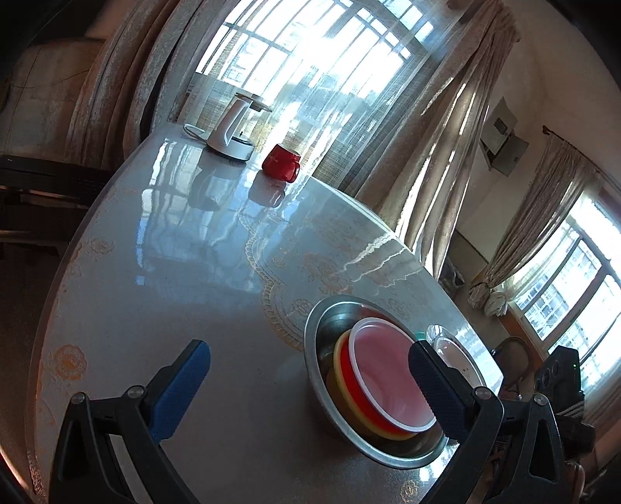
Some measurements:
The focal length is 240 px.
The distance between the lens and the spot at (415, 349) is 10 centimetres.
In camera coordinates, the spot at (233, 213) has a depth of 35 centimetres.
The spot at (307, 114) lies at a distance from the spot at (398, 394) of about 117 centimetres.
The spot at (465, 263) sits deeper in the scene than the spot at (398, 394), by 201 centimetres.
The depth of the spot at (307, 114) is 97 centimetres.
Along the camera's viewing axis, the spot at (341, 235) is 55 centimetres out.
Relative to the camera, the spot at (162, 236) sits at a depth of 22 centimetres.
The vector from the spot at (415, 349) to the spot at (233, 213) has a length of 32 centimetres.
